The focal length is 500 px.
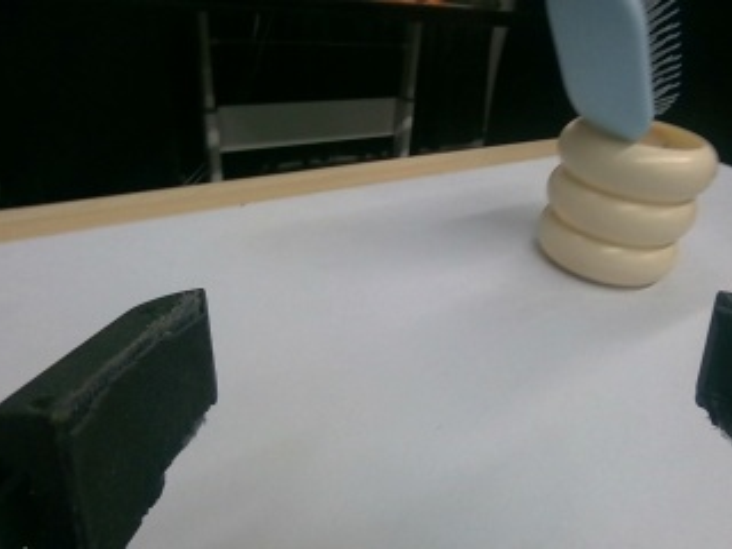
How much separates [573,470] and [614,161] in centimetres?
18.8

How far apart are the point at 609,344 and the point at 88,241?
338 mm

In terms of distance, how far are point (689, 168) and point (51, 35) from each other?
1.38 meters

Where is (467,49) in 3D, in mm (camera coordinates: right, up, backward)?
(478, 1055, -2283)

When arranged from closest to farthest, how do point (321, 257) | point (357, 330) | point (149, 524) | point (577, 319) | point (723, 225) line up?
point (149, 524)
point (357, 330)
point (577, 319)
point (321, 257)
point (723, 225)

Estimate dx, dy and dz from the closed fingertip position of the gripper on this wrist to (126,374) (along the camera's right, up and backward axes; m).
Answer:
(-0.051, -0.005, 0.045)

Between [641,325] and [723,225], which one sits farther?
[723,225]

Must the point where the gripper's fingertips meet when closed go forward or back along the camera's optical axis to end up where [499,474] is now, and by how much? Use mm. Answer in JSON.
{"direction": "forward", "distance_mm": 95}

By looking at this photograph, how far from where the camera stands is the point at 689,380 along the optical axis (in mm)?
261

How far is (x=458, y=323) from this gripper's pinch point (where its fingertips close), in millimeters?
186

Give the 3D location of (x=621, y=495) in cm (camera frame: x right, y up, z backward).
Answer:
(10.8, -9.4, -20.1)

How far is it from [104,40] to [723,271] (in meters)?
1.36

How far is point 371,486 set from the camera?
0.660 feet

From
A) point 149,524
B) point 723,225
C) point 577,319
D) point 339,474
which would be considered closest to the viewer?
point 149,524

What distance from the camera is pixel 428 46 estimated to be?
2182mm

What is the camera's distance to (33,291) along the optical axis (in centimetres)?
29.4

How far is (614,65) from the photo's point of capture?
25.6cm

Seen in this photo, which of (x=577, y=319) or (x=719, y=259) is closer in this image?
(x=577, y=319)

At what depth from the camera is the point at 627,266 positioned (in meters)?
0.32

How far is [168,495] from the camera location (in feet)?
0.63

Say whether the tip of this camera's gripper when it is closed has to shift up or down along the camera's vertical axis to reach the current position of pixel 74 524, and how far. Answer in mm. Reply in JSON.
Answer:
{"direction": "down", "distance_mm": 21}

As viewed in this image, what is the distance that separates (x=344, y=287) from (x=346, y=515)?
15.3 cm

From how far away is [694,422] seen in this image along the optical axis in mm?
236

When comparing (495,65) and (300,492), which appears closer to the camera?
(300,492)

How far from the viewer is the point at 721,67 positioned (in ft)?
3.60

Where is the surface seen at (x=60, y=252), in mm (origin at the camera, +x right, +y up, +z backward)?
(-190, 14, -328)

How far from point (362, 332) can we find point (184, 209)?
20.3 cm
